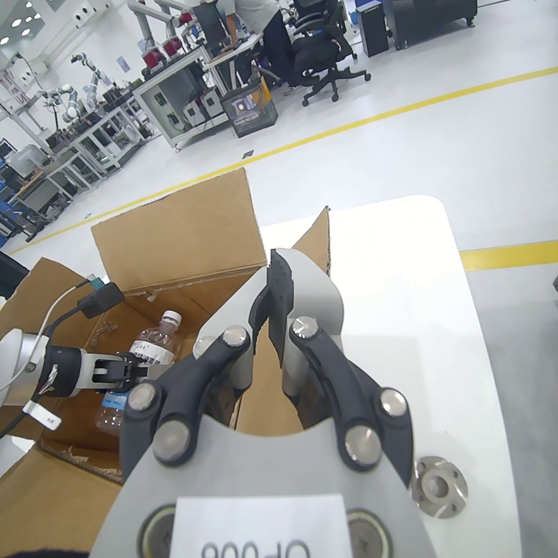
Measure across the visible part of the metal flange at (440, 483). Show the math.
Physical span ≈ 5.5 cm
Opposite edges: (432, 516), (447, 461)
Span in the image = √((447 - 432)² + (516 - 461)²) = 57 px
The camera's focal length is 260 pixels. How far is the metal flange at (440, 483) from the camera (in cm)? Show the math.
Distance = focal length · physical span / span in the image = 260 · 5.5 / 57 = 25.1 cm
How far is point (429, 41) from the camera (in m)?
2.382
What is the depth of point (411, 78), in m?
2.055
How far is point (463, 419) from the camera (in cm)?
26.5
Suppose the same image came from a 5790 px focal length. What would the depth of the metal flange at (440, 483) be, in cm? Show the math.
Distance = focal length · physical span / span in the image = 5790 · 5.5 / 57 = 558.7 cm
